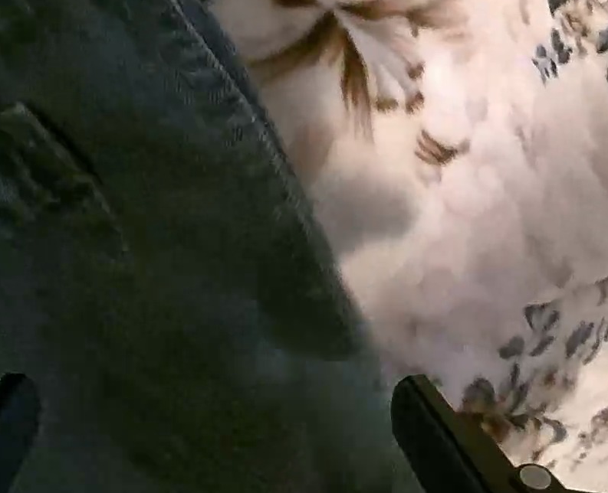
Find the distance between the floral bedspread @ (514, 184) and the camera. Use millimeters.
Answer: 228
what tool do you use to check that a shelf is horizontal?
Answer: a spirit level
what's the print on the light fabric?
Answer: It has a floral print with brown and dark grey-blue shapes on a pale background.
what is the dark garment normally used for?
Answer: It looks like a pair of pants, which are worn to cover the legs.
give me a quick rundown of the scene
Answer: A dark piece of clothing with visible stitching fills the left side, lying on a pale patterned fabric. Two dark gripper fingertips poke in at the bottom. The image is a bit blurry and dim on the left.
How much is the distance from the spot at (306, 24) to the floral bedspread @ (514, 184)? Use millimeters.
Answer: 143
The spot at (262, 380) is how far from the camera? Use millimeters.
Answer: 152
